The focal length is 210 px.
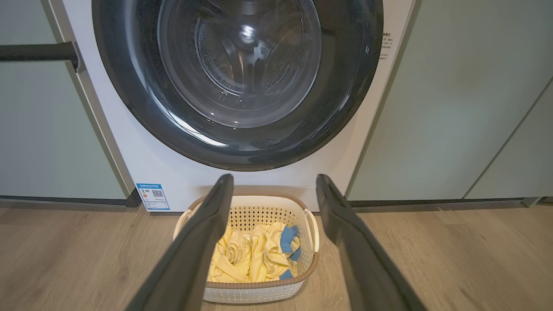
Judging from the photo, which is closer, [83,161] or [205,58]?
[205,58]

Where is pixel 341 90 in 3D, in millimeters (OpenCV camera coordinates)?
(126, -116, 402)

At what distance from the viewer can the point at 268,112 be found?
462 mm

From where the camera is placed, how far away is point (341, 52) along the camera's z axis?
370mm

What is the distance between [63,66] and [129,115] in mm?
145

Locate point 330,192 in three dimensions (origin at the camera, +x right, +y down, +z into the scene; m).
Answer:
(0.023, 0.017, 0.087)

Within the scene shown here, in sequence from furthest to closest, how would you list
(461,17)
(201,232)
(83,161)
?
(83,161)
(461,17)
(201,232)

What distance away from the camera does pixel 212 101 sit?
461mm

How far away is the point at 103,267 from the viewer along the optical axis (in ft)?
1.731

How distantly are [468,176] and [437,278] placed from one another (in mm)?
316

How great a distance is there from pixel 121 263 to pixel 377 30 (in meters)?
0.777

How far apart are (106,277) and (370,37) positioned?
2.580 ft

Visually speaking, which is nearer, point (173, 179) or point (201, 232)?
point (201, 232)

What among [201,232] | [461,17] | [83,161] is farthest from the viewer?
[83,161]

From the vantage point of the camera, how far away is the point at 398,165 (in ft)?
1.890

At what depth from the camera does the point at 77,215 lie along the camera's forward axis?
654mm

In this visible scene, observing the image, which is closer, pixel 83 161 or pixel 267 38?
pixel 267 38

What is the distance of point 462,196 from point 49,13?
113.7 cm

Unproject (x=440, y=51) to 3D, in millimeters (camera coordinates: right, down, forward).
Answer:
(324, -197, 401)

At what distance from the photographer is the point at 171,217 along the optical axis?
664 millimetres

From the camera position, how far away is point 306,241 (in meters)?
0.497

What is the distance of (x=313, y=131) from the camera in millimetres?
446

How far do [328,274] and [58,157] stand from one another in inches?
29.25
